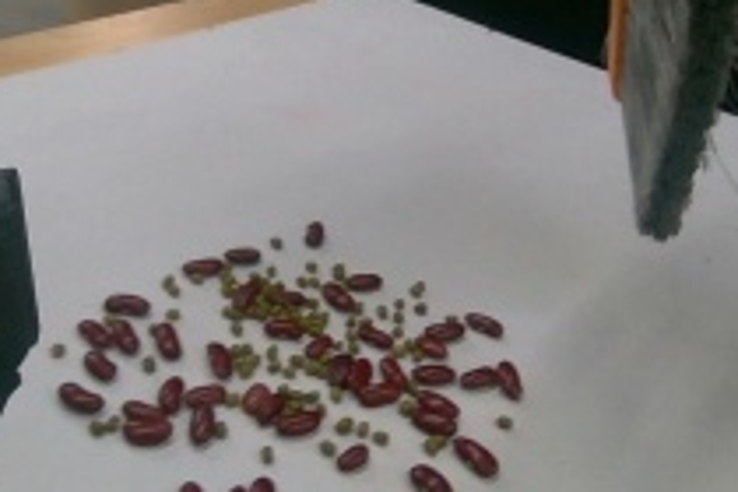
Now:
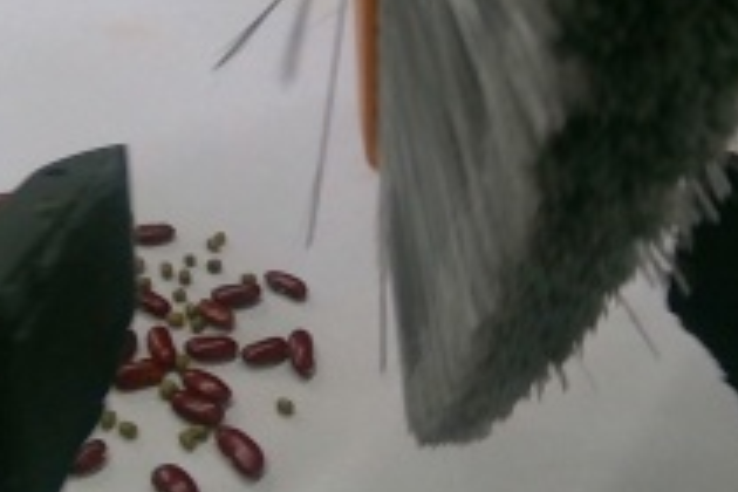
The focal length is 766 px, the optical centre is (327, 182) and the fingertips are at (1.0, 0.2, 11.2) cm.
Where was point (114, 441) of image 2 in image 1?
[371, 446]
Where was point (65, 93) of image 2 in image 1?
[263, 165]
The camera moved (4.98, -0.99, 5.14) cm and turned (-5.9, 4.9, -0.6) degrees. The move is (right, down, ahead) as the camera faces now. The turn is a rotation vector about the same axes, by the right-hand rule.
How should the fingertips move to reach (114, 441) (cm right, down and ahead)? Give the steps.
In image 1: (371, 446)
Lens distortion: small
Corrected for the turn = (371, 446) rotated by (5.9, -4.9, 0.6) degrees = (303, 360)
Parallax in x = 303 - 114 = 189 px
Pixels from centre = 303 - 327 = -24 px
Depth = (focal length * move right - pixels from centre * move ahead) / parallax = (766 * 4.98 - (-24) * 5.14) / 189 = (3814.68 - (-123.36)) / 189 = 3938.04 / 189 = 20.8 cm
Right of the camera = (x - centre x) * depth / focal length = (114 - 327) * 20.8 / 766 = -5.8 cm
Down from the camera = (y - centre y) * depth / focal length = (441 - 182) * 20.8 / 766 = 7.0 cm
From the fingertips = (right, down, depth) - fingertips = (-5.8, 7.0, 20.8) - (1.0, 0.2, 11.2) = (-6.8, 6.8, 9.6) cm
Between the fingers? no
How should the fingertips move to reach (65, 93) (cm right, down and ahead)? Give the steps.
In image 1: (263, 165)
Lens distortion: small
Corrected for the turn = (263, 165) rotated by (5.9, -4.9, 0.6) degrees = (196, 84)
Parallax in x = 196 - 65 = 131 px
Pixels from centre = 196 - 327 = -131 px
Depth = (focal length * move right - pixels from centre * move ahead) / parallax = (766 * 4.98 - (-131) * 5.14) / 131 = (3814.68 - (-673.34)) / 131 = 4488.02 / 131 = 34.3 cm
Right of the camera = (x - centre x) * depth / focal length = (65 - 327) * 34.3 / 766 = -11.7 cm
Down from the camera = (y - centre y) * depth / focal length = (93 - 182) * 34.3 / 766 = -4.0 cm
From the fingertips = (right, down, depth) - fingertips = (-11.7, -4.0, 34.3) - (1.0, 0.2, 11.2) = (-12.7, -4.2, 23.1) cm
Between the fingers? no
